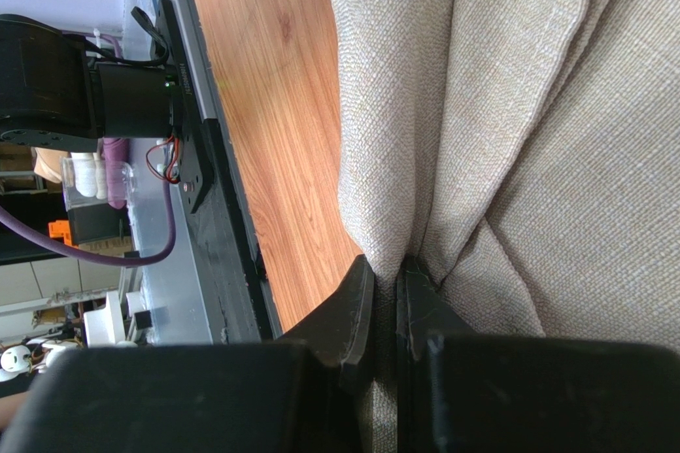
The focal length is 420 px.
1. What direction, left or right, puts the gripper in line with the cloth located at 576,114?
right
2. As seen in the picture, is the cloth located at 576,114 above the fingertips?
yes
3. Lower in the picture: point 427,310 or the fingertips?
point 427,310
